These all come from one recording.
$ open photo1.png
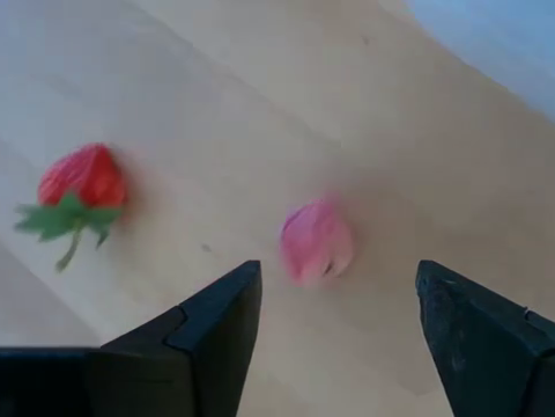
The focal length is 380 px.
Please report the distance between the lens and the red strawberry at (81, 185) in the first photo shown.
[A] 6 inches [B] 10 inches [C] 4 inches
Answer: [A]
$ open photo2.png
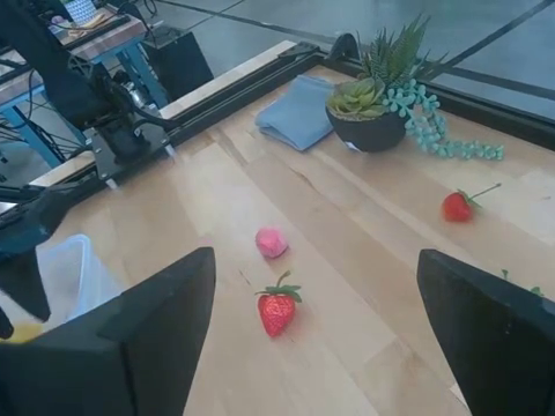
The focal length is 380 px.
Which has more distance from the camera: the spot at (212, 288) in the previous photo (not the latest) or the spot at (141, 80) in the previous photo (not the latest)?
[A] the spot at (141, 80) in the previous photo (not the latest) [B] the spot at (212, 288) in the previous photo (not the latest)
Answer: [A]
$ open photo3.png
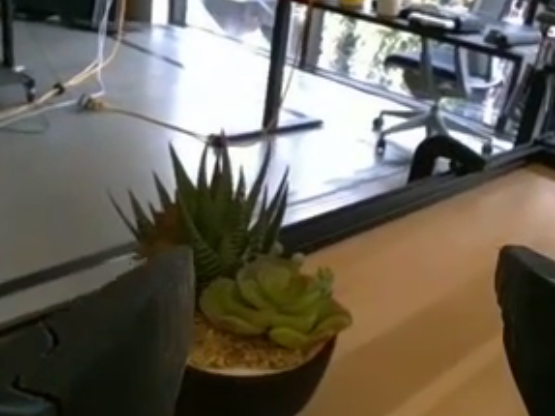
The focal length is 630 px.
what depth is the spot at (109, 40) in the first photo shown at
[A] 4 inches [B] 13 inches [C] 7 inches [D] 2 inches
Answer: [C]
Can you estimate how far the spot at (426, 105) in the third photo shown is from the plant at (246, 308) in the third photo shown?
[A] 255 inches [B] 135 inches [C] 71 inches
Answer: [B]
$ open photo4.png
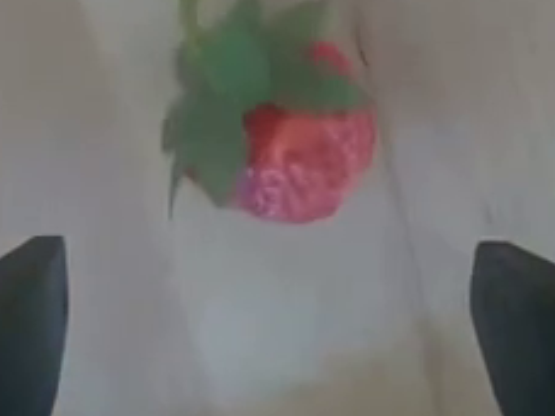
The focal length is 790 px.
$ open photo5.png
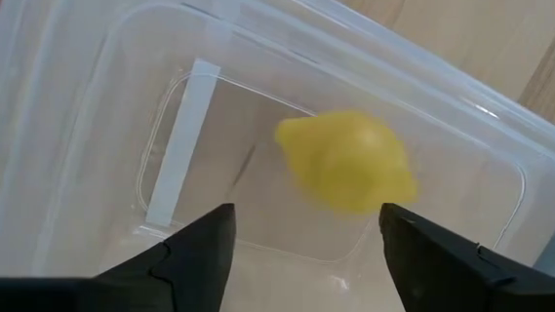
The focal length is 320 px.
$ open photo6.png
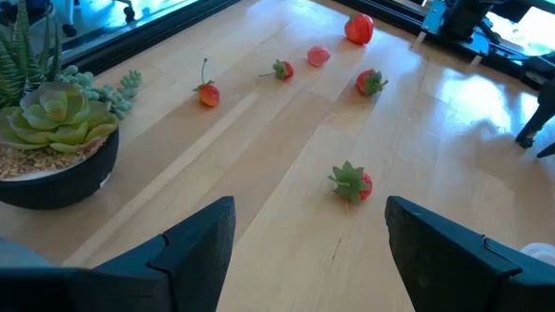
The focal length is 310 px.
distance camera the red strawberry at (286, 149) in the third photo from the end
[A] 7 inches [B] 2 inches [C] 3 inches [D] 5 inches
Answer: [D]
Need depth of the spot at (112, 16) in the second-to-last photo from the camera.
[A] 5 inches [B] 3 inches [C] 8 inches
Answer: [A]
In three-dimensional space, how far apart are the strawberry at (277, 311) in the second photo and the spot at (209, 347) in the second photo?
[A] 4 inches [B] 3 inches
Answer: [B]
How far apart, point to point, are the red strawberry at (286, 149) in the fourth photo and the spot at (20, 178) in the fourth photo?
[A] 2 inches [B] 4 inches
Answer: [A]
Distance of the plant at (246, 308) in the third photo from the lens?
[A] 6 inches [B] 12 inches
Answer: [B]
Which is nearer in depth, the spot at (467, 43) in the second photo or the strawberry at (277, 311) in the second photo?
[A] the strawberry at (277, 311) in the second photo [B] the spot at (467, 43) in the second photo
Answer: [A]
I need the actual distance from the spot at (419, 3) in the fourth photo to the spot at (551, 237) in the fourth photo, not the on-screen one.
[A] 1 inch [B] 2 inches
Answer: [B]
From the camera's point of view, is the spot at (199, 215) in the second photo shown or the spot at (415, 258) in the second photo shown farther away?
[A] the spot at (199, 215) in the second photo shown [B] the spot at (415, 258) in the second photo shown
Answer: [A]
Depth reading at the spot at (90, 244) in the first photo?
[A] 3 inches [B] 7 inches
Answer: [B]
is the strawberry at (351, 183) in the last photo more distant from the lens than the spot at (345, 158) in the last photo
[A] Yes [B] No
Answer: [B]
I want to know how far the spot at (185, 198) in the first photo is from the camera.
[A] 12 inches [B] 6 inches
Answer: [B]
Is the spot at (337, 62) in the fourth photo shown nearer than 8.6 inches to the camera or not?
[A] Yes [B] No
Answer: [A]
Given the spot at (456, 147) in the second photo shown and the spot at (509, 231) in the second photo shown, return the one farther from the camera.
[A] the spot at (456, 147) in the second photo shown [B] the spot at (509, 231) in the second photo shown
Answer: [A]
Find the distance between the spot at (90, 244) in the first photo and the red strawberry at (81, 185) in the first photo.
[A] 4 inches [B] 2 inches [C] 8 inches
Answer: [B]
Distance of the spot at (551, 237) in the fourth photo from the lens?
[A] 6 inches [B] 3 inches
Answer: [A]
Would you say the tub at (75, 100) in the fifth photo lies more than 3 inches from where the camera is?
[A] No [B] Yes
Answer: [B]
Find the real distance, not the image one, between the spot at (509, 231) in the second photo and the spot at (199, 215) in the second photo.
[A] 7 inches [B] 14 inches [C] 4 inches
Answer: [B]
